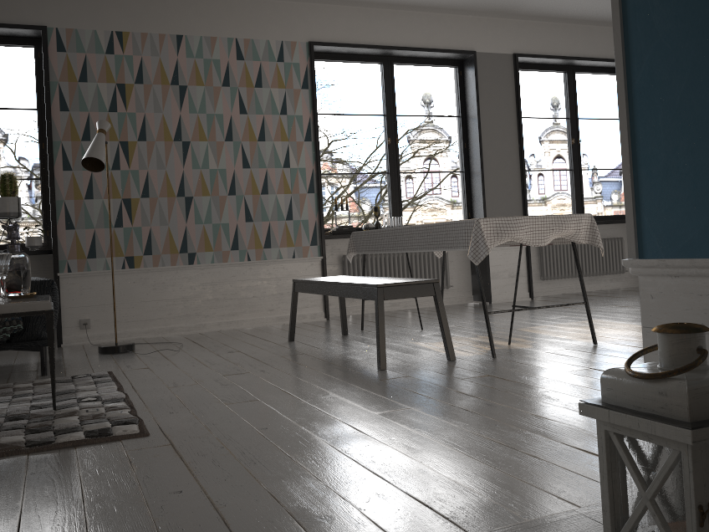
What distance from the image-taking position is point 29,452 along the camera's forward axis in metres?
2.69

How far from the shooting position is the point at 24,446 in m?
2.73

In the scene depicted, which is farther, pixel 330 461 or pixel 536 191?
pixel 536 191

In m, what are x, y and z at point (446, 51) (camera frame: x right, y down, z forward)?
(0.93, -2.18, 7.42)

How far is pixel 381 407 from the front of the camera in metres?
3.07

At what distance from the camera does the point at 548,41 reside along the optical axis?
7948mm

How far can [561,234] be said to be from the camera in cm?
436

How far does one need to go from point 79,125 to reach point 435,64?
3.59 m

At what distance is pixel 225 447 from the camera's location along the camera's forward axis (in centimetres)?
258

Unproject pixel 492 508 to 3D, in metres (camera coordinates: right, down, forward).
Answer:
(0.34, 0.60, 1.85)

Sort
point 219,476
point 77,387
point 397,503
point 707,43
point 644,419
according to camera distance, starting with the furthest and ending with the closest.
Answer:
point 77,387, point 219,476, point 397,503, point 707,43, point 644,419

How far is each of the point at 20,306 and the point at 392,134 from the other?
480 centimetres

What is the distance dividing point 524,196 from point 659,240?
6.17 metres

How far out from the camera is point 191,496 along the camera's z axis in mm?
2099

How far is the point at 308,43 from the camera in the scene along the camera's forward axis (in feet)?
22.6

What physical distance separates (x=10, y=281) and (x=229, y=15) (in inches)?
148

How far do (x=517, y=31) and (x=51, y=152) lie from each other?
4831 mm

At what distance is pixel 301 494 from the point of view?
2055 millimetres

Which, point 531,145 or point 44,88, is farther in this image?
point 531,145

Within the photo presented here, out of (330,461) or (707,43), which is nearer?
(707,43)

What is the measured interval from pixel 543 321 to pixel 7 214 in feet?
14.1

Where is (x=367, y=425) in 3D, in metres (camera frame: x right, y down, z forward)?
(0.05, 0.59, 2.78)

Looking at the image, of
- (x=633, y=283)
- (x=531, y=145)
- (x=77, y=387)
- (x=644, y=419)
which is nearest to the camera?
(x=644, y=419)
